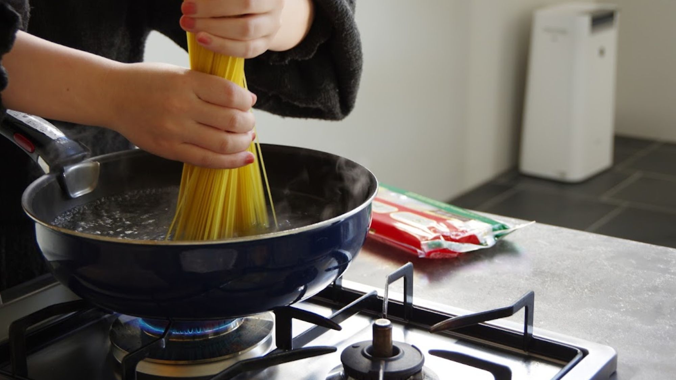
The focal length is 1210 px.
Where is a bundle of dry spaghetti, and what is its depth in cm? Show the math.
Location: (221, 186)
Edge pixels: (219, 55), (221, 237)
Apparent size = √((221 − 219)² + (237 − 55)²) = 182 px
True size ≈ 14.2 cm
Distance = focal length × true size ÷ apparent size = 1210 × 14.2 ÷ 182 = 94.4 cm
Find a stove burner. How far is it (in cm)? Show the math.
Location: (192, 343)
Edge pixels: (111, 346), (271, 340)
Apparent size = √((271 − 111)² + (346 − 340)²) = 160 px
True size ≈ 12.3 cm
Distance = focal length × true size ÷ apparent size = 1210 × 12.3 ÷ 160 = 93.0 cm
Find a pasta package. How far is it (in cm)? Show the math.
Location: (430, 225)
Edge pixels: (372, 214), (530, 222)
Apparent size = √((530 − 372)² + (222 − 214)²) = 158 px
True size ≈ 15.3 cm
Distance = focal length × true size ÷ apparent size = 1210 × 15.3 ÷ 158 = 117.2 cm
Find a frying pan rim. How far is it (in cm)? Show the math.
Location: (250, 238)
Edge pixels: (23, 208), (372, 200)
Apparent size = √((372 − 23)² + (208 − 200)²) = 349 px
True size ≈ 25.4 cm
Distance = focal length × true size ÷ apparent size = 1210 × 25.4 ÷ 349 = 88.1 cm
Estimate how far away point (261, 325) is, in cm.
96.1
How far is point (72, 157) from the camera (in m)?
0.928
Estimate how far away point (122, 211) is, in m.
1.006
